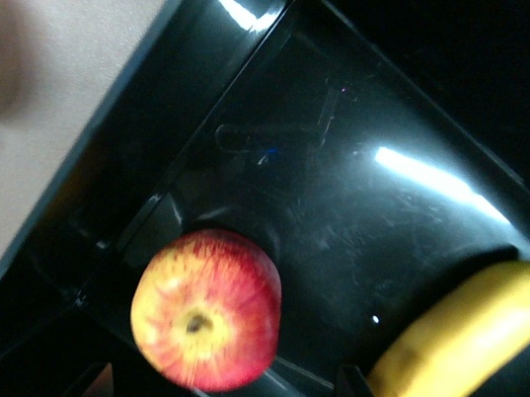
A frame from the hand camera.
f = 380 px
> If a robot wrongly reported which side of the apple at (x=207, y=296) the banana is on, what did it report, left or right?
Left.
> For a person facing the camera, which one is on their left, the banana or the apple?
The banana.
